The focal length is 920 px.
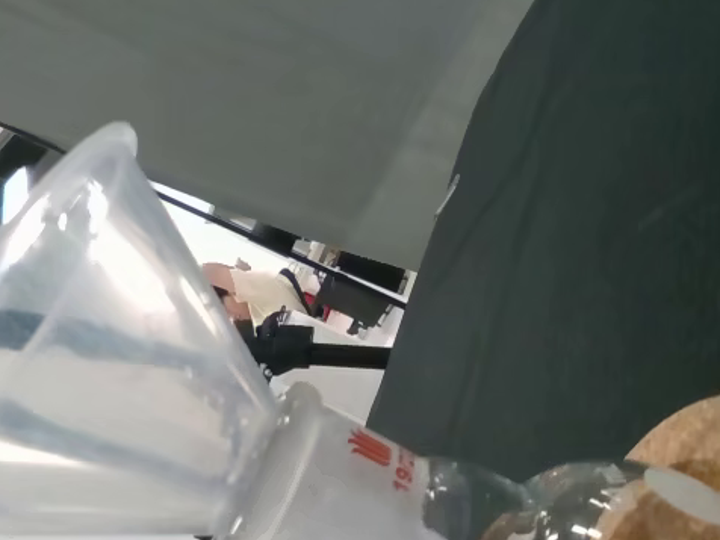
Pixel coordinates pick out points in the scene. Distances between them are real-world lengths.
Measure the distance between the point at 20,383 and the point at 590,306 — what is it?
0.239 meters

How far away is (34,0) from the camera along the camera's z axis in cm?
185.3

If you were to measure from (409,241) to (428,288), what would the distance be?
148.4cm

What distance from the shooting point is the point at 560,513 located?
0.131 m

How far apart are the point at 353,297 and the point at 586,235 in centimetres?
447.0

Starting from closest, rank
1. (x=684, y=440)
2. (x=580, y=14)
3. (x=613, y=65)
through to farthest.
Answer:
(x=684, y=440)
(x=613, y=65)
(x=580, y=14)

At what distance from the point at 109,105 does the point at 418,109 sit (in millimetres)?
678

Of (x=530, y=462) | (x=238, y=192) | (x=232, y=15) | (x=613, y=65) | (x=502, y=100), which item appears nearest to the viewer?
(x=530, y=462)

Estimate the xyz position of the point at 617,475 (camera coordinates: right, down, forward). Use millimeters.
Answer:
(36, 29, 131)

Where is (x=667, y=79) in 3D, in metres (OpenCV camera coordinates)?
(0.113, -0.070, 0.341)

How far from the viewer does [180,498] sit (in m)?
0.116

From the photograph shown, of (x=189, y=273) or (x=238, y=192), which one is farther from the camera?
(x=238, y=192)

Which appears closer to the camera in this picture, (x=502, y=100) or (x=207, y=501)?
(x=207, y=501)

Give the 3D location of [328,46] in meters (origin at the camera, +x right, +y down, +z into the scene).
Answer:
(-0.061, -0.439, 1.798)

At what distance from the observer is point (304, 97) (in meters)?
1.899

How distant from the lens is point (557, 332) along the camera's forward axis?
1.099 ft

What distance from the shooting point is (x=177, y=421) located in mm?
114

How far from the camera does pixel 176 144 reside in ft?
6.747

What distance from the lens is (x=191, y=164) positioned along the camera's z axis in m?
2.091

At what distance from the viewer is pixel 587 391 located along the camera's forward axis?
0.282 m

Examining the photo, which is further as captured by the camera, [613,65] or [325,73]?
[325,73]

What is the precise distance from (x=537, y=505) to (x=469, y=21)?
1657 millimetres

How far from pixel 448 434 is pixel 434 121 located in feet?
4.991
